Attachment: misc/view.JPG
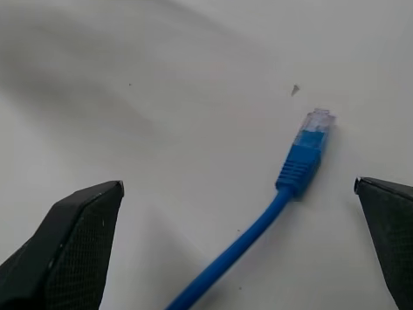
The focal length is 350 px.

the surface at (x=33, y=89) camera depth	19.1 cm
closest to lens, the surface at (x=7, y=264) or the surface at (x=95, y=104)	the surface at (x=7, y=264)
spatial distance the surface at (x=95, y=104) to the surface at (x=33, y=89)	4.4 cm
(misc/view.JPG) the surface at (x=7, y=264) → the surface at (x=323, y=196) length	10.0 cm
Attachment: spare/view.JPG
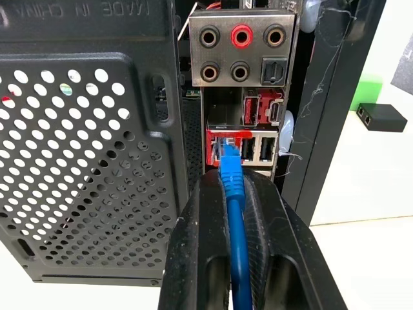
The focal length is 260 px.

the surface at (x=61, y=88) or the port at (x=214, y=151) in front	the surface at (x=61, y=88)
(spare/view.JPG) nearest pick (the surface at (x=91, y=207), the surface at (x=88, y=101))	the surface at (x=88, y=101)
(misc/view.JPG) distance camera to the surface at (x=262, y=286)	10.5 cm
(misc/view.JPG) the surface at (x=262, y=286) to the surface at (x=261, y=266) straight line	0.6 cm
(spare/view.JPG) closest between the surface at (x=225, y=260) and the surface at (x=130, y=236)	the surface at (x=225, y=260)
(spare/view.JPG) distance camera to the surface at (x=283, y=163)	12.3 cm
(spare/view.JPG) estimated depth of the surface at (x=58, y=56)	9.5 cm
